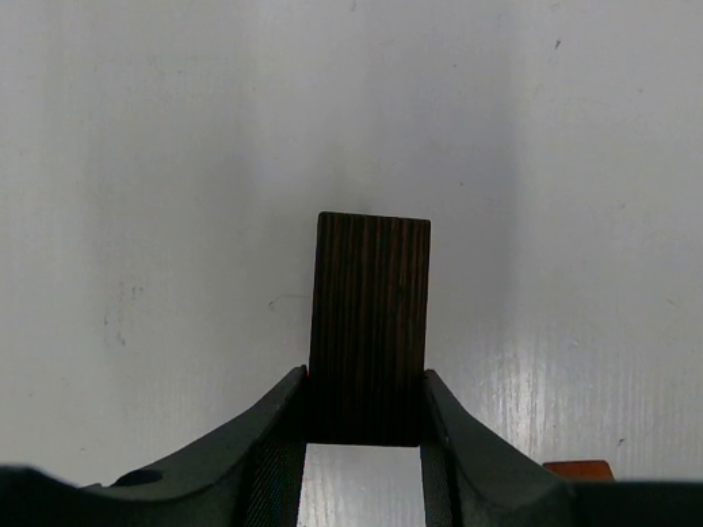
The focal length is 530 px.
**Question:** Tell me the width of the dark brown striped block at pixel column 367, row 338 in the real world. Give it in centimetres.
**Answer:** 2.9 centimeters

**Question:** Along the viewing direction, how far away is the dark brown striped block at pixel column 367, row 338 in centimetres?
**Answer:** 13.7 centimeters

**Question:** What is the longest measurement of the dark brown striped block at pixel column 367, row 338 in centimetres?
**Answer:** 5.8 centimeters

